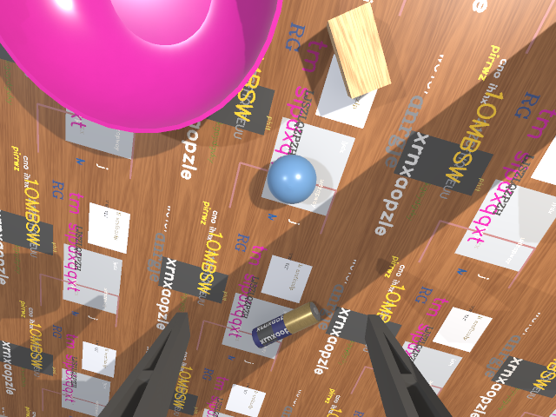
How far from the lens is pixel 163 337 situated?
0.112m

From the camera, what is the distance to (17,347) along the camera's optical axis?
407 millimetres

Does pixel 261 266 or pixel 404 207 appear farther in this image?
pixel 261 266

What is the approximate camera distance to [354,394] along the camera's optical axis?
1.252 ft

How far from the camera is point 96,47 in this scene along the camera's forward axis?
255 mm

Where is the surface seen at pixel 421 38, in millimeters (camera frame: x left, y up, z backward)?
(-104, 122, -243)

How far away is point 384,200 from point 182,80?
0.628 ft

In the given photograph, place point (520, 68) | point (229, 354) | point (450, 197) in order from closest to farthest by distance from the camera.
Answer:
point (520, 68) → point (450, 197) → point (229, 354)

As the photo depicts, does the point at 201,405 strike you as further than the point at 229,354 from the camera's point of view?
Yes

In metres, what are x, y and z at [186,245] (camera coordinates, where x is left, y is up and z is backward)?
(0.089, -0.036, -0.329)

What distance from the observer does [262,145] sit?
28.4cm

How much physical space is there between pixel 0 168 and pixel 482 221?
1.445 feet

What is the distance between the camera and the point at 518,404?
1.192ft

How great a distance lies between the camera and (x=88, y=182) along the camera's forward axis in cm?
31.4

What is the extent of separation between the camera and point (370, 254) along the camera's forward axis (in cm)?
31.3

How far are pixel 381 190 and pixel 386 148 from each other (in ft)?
0.118

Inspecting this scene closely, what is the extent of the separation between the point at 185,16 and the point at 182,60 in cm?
3.1
